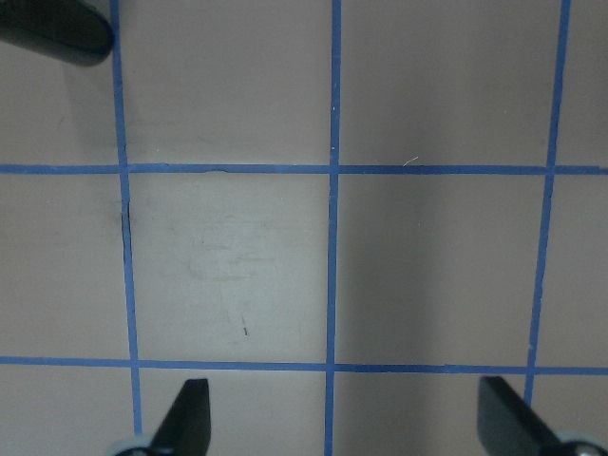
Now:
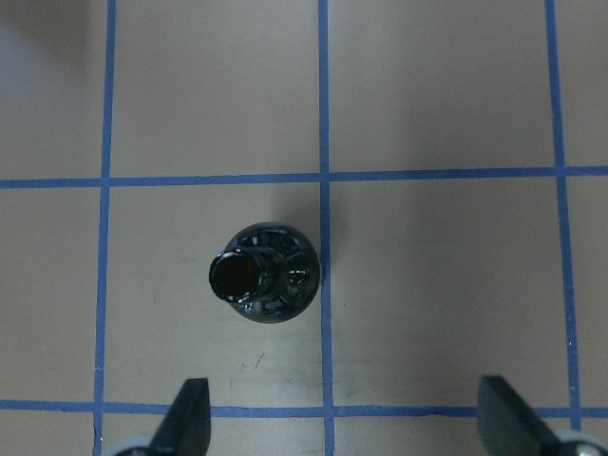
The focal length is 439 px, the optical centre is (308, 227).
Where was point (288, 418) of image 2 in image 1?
[88, 174]
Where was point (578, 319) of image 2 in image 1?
[343, 88]
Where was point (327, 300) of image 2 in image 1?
[118, 67]
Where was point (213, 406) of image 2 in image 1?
[21, 163]
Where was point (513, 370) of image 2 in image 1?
[284, 133]
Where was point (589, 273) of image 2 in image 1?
[357, 44]
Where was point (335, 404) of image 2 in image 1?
[129, 162]
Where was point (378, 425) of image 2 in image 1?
[166, 180]
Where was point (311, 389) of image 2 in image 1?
[107, 149]
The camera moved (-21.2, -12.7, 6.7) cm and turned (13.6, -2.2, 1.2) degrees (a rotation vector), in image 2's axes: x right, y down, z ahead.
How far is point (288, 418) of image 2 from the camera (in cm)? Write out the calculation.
Same point in image 1: (88, 174)
Lens distortion: small
Corrected for the turn = (88, 174) rotated by (-13.6, 2.2, -1.2) degrees = (109, 283)
Shift in x = 109 - 288 = -179 px
Pixels from centre = 109 - 308 = -199 px
Depth = (focal length · move right - pixels from centre · move ahead) / shift = (439 · (-21.2) - (-199) · 6.7) / (-179) = (-9306.8 - (-1333.3)) / (-179) = -7973.5 / (-179) = 44.5 cm
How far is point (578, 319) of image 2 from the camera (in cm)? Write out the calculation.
Same point in image 1: (343, 88)
Lens distortion: small
Corrected for the turn = (343, 88) rotated by (-13.6, 2.2, -1.2) degrees = (356, 195)
Shift in x = 356 - 578 = -222 px
Pixels from centre = 356 - 308 = 48 px
Depth = (focal length · move right - pixels from centre · move ahead) / shift = (439 · (-21.2) - 48 · 6.7) / (-222) = (-9306.8 - 321.6) / (-222) = -9628.4 / (-222) = 43.4 cm
